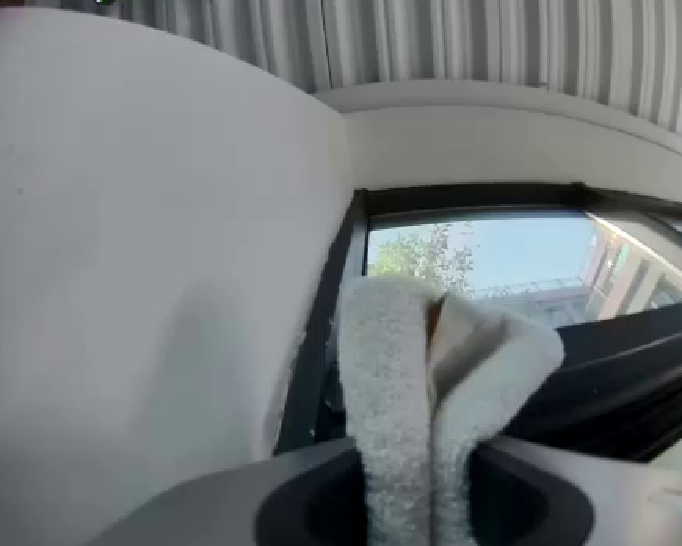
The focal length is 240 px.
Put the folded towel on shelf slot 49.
In three-dimensional space, how far apart are the spot at pixel (405, 516) and the spot at pixel (471, 352)? Answer in a sentence.

I get 7.1 centimetres.

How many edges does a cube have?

A cube has twelve edges.

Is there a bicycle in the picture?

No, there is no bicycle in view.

From this vantage point, how far off is the spot at pixel (497, 510)? Tell me briefly.

Approximately 4.2 centimetres.

Please determine how far apart the cloth at (431, 438) and the spot at pixel (497, 510) are. Answer in a sentence.

It comes to 3.6 centimetres.

how far away is the cloth at (431, 438) from the camera in this shot
Tell me briefly.

Around 6.7 centimetres.

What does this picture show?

A gripper holds a fluffy white cloth in front of a dark-framed window, with a plain white wall to the left and a tree and building outside.

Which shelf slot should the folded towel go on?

Slot 49.

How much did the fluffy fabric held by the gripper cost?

Can't tell from the photo.

